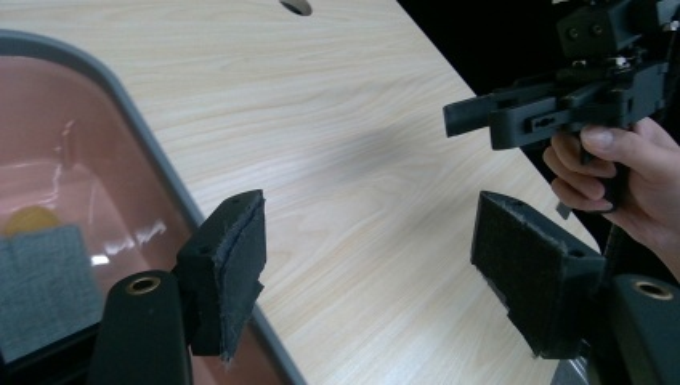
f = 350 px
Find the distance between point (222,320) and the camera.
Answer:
6.9cm
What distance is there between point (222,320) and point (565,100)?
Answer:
22.1cm
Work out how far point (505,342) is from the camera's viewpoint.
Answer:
33.0cm
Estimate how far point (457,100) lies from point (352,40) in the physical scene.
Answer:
18.7cm
